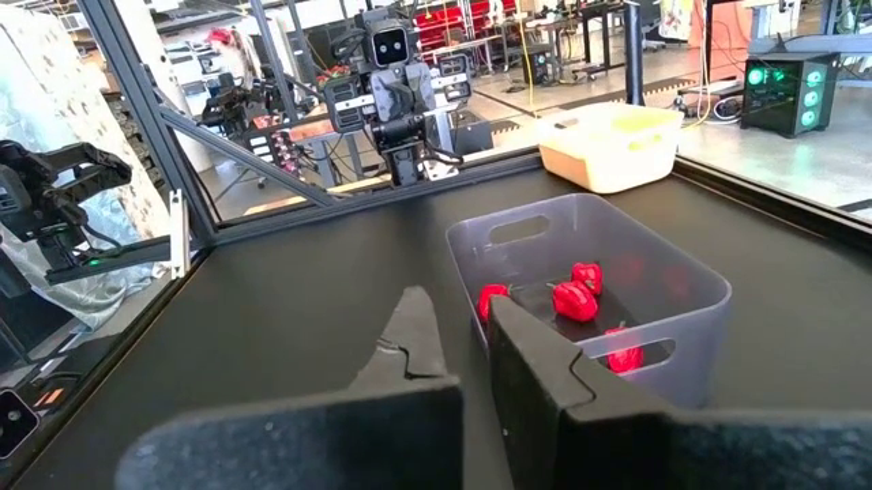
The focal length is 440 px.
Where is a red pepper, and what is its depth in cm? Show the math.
Position in the image: (577, 305)
Edge pixels: (553, 301), (596, 301)
Apparent size = 596 − 553 = 43 px
Physical size ≈ 3.3 cm
Depth = focal length × physical size ÷ apparent size = 440 × 3.3 ÷ 43 = 33.8 cm
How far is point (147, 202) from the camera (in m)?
2.729
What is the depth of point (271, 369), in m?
0.385
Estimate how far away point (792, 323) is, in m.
0.309
